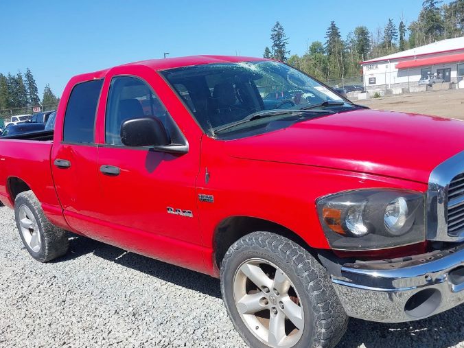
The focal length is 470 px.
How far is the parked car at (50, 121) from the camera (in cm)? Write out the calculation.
Edge pixels: (53, 111), (51, 130)
Real span ~ 38.9 cm
Span in the image = sqrt((53 - 51)**2 + (130 - 111)**2) = 19 px
Distance = focal length * real span / span in the image = 470 * 38.9 / 19 = 962.3 cm
